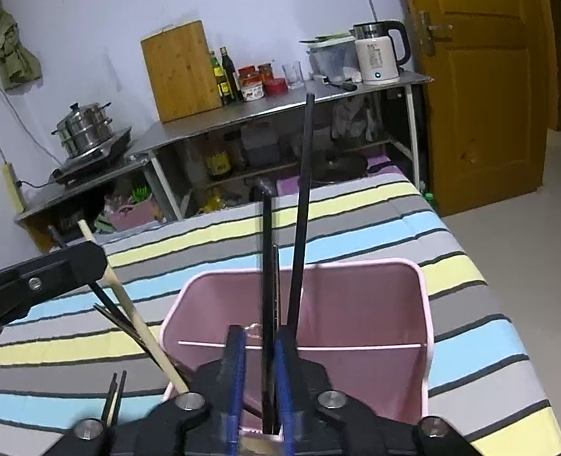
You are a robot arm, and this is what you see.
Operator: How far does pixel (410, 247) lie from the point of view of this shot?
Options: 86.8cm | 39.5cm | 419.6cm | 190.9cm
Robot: 39.5cm
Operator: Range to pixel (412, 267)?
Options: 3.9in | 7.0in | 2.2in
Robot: 7.0in
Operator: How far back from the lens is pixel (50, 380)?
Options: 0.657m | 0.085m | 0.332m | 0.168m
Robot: 0.332m
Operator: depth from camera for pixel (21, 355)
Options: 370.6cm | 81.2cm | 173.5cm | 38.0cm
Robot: 38.0cm
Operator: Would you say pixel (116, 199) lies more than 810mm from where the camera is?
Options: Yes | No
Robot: Yes
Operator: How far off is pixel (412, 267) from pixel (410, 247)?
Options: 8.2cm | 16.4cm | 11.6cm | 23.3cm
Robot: 23.3cm
